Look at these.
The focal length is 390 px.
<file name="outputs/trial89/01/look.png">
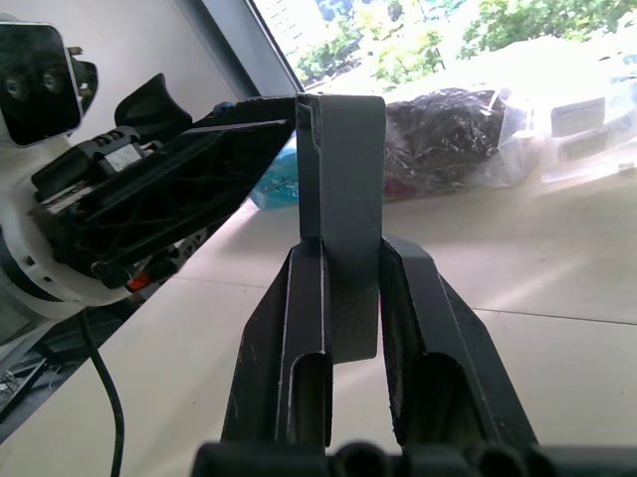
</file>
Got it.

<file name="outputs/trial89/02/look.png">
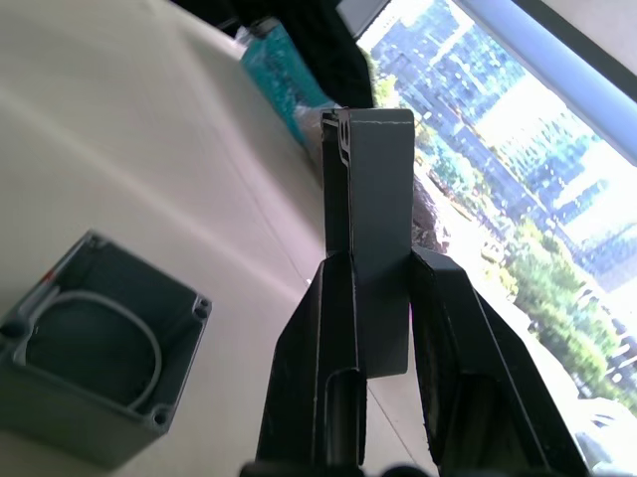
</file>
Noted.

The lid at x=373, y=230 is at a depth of 0.090 m.
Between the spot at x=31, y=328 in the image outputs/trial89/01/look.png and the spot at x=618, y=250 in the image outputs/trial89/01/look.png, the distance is 0.356 m.
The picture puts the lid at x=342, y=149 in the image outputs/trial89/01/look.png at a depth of 0.092 m.
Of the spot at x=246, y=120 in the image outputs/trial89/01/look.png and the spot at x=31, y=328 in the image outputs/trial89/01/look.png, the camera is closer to the spot at x=246, y=120 in the image outputs/trial89/01/look.png.
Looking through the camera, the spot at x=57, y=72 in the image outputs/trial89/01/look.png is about 0.143 m away.
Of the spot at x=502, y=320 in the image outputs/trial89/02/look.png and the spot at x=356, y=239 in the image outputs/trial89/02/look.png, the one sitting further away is the spot at x=356, y=239 in the image outputs/trial89/02/look.png.
